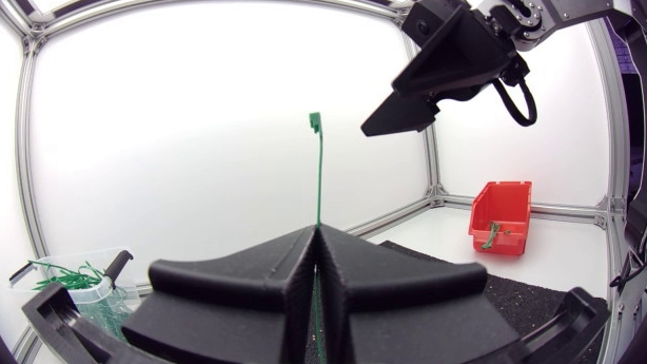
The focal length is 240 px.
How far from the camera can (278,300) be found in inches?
1.52

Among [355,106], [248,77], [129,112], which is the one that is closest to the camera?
[129,112]

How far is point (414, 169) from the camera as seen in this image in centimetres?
85.9

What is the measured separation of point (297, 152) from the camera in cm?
63.1

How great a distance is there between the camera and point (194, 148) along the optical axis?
0.50 metres

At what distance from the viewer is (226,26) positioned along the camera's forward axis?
50.0cm

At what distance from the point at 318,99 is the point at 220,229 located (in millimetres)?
439

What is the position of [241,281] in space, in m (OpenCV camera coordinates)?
(-0.015, 0.018, 0.039)

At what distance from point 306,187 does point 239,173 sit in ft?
0.60

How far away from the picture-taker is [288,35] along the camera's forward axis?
1.925 ft

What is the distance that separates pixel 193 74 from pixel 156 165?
23.8 centimetres

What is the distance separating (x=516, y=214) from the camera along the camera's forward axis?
50.7cm

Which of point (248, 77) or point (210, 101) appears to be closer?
point (210, 101)

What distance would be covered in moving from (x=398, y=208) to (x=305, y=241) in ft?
2.59

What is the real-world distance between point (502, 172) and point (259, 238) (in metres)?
0.77

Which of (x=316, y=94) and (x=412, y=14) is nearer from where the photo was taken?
(x=412, y=14)

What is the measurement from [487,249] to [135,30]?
1027 millimetres

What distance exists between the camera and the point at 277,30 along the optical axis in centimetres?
57.1

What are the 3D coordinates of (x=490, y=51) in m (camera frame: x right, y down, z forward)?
(0.106, -0.079, 0.106)

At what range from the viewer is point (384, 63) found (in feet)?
2.50

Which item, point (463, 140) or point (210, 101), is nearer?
point (210, 101)

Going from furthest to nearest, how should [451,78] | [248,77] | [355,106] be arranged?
[355,106]
[248,77]
[451,78]

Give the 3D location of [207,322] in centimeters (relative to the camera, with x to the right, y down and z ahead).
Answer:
(-2.0, 2.5, 3.3)
